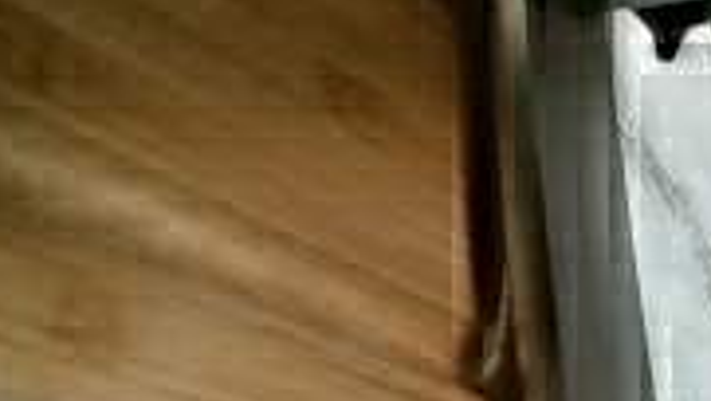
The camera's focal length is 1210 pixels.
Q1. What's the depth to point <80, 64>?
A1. Around 10.9 centimetres.

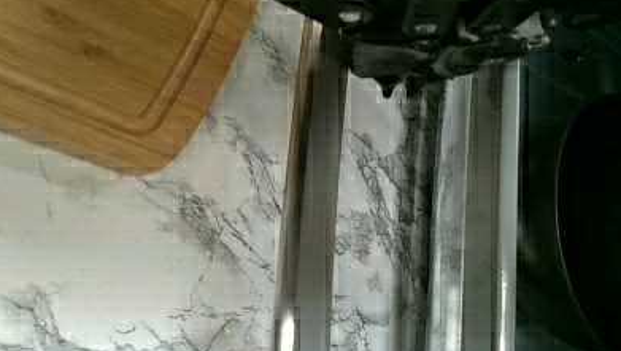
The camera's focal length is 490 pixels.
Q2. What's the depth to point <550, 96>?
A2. Around 39.6 centimetres.

